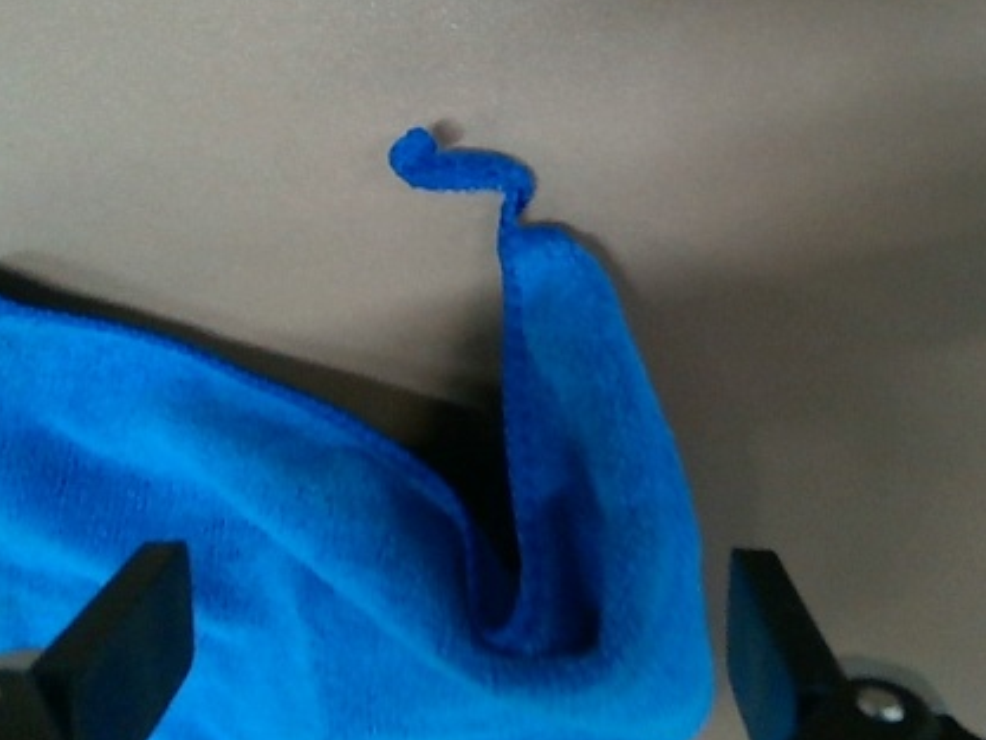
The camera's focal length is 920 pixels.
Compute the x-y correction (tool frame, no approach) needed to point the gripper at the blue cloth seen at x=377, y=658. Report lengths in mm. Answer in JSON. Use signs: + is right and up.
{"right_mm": -25, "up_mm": -49}
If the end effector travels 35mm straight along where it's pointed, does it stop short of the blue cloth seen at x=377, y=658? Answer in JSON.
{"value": true}
